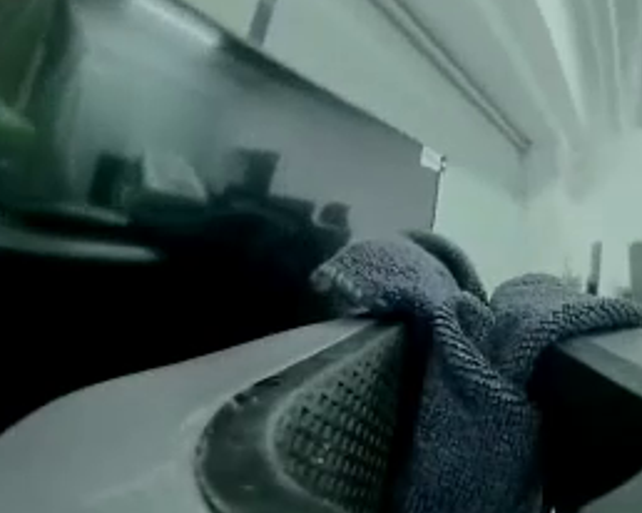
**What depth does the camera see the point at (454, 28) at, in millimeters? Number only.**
900

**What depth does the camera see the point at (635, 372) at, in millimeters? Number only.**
59

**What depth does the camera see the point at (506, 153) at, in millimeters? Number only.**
1612

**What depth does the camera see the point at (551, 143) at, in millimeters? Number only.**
1748

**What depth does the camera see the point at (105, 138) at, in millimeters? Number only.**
90

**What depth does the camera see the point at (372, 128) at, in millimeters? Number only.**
164

